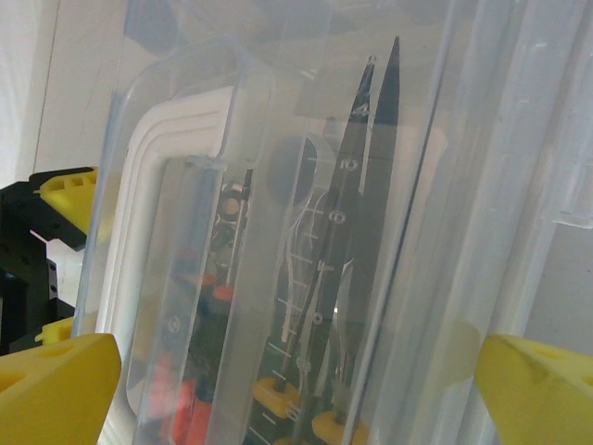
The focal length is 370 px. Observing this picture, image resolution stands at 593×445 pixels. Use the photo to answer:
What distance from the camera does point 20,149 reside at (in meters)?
0.619

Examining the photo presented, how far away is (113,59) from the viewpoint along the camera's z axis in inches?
17.27

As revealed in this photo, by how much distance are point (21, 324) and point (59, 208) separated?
77 mm

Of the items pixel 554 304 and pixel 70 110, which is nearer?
pixel 554 304

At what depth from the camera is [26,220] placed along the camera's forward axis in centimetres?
23.7

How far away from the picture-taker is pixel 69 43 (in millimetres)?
542

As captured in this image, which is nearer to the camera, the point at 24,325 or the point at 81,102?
the point at 24,325

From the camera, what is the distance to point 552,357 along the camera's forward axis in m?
0.078

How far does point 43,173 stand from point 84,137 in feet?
0.894

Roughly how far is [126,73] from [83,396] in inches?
16.03

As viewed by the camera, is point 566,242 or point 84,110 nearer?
point 566,242

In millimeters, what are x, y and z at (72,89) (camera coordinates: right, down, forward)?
(-320, -192, 519)

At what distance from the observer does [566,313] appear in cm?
14.5

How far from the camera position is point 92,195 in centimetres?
24.8

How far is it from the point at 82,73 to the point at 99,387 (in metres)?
0.543

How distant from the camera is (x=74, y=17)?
1.752 feet

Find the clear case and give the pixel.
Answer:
[306,233]

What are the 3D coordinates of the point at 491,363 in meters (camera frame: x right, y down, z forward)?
(0.049, 0.035, 0.090)
